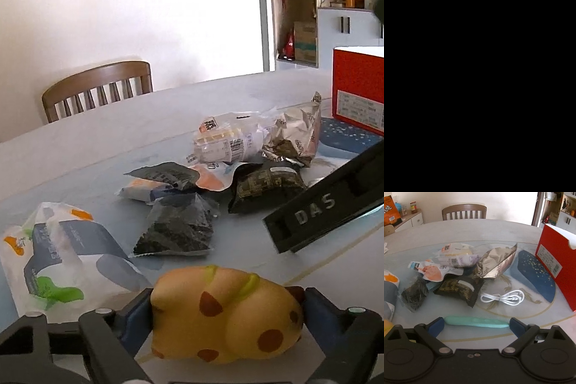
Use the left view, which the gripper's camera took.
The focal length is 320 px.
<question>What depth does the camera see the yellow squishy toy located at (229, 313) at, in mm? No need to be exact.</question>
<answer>120 mm</answer>
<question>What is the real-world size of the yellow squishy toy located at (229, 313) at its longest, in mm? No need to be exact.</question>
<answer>61 mm</answer>
